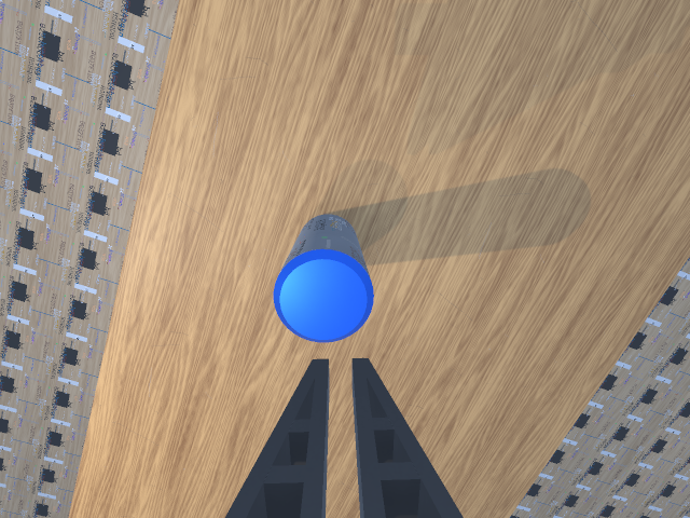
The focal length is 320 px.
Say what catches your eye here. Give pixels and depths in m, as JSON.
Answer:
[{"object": "can", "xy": [325, 283], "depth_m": 0.164}]

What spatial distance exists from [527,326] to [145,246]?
37.5cm

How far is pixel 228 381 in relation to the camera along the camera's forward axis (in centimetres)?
33.3

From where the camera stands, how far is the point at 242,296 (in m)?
0.307

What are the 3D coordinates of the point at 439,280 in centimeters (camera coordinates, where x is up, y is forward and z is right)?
(-2.0, 30.9, 9.0)

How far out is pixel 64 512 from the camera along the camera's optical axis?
158.4 centimetres

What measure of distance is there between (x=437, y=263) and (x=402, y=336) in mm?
81

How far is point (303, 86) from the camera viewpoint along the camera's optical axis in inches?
10.23

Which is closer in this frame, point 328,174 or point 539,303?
point 328,174

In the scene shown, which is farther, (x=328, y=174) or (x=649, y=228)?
(x=649, y=228)

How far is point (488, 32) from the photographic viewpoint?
0.254m

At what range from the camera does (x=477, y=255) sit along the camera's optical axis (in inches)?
11.96

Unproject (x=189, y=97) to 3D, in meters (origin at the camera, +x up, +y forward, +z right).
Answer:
(0.129, 0.259, -0.125)

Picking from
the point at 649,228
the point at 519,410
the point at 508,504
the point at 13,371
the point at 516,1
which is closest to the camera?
the point at 516,1

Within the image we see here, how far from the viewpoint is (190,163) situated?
0.273 m

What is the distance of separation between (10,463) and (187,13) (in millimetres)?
2207

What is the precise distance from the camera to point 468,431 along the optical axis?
14.17 inches

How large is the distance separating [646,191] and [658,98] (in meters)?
0.077
